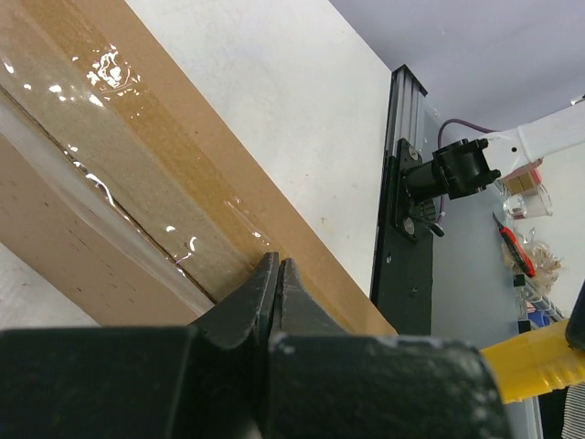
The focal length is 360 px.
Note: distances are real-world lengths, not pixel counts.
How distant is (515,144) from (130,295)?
508 millimetres

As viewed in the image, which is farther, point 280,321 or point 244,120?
point 244,120

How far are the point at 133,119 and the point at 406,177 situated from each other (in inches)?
21.44

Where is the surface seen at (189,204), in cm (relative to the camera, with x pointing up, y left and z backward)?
(0.7, 3.9, -13.8)

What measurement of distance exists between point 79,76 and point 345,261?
15.41 inches

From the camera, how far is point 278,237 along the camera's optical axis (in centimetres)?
16.3

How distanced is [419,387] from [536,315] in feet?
3.46

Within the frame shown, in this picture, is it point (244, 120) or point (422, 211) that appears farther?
point (422, 211)

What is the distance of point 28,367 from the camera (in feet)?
0.10

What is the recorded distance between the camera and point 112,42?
0.13 metres

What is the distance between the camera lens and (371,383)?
0.03 metres

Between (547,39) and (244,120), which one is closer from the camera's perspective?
(244,120)

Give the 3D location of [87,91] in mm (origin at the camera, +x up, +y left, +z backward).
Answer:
(46, 70, -123)

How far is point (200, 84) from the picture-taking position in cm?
38.9

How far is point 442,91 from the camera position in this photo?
79.3 cm

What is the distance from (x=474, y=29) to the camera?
66.8 cm

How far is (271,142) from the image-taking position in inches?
17.19

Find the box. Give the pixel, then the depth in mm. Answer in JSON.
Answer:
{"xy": [137, 155], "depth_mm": 130}
